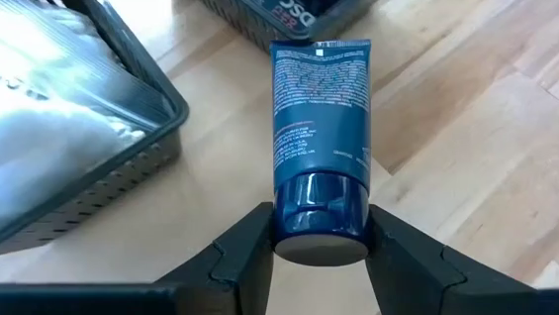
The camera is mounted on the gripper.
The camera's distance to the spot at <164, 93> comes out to 14.2 centimeters.
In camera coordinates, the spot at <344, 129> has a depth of 9.7 centimeters.
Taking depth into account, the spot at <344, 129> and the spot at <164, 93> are 8.6 centimeters apart.
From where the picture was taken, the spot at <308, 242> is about 8.8 centimeters away.
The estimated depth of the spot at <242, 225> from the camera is 8.5 centimeters.
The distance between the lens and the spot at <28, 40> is 15.5 centimeters.
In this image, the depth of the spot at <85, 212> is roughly 16.3 centimeters.
